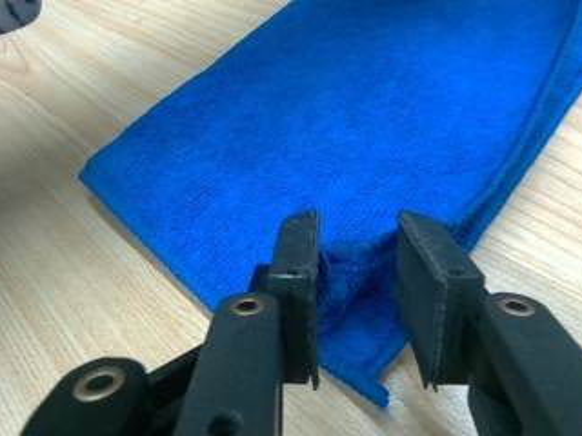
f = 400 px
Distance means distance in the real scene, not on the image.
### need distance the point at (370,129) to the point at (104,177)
The distance is about 11.8 cm.

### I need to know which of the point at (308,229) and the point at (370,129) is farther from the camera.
the point at (370,129)

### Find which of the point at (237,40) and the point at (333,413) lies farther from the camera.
It would be the point at (237,40).

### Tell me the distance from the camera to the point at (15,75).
26.1 cm or so.

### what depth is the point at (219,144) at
17.8 cm from the camera.

